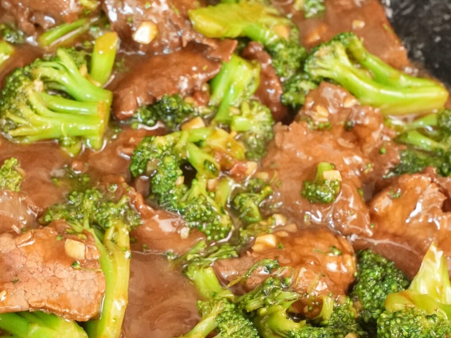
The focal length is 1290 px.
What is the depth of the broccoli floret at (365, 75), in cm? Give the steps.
Opposite edges: (290, 79), (447, 98)
Physical size ~ 6.8 cm
Apparent size = sqrt((447 - 290)**2 + (98 - 79)**2) = 158 px
Depth = focal length * physical size / apparent size = 1290 * 6.8 / 158 = 55.5 cm
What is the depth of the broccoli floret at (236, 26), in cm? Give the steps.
Opposite edges: (191, 10), (298, 70)
Physical size ~ 5.4 cm
Apparent size = sqrt((298 - 191)**2 + (70 - 10)**2) = 123 px
Depth = focal length * physical size / apparent size = 1290 * 5.4 / 123 = 56.6 cm
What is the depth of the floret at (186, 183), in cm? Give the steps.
Opposite edges: (210, 125), (210, 241)
Physical size ~ 4.7 cm
Apparent size = 241 - 125 = 116 px
Depth = focal length * physical size / apparent size = 1290 * 4.7 / 116 = 52.3 cm
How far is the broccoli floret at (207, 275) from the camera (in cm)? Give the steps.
Opposite edges: (204, 240), (204, 299)
Physical size ~ 2.2 cm
Apparent size = 299 - 240 = 59 px
Depth = focal length * physical size / apparent size = 1290 * 2.2 / 59 = 48.1 cm
